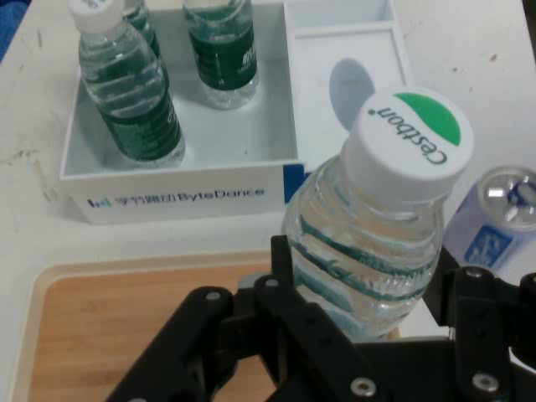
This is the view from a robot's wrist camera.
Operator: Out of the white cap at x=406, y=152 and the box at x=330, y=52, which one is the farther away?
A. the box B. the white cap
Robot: A
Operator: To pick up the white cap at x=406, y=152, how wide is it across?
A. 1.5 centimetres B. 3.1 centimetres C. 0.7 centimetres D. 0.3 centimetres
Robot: B
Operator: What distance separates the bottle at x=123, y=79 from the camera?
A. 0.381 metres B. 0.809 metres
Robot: A
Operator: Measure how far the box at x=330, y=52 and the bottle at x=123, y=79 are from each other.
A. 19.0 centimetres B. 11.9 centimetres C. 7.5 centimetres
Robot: A
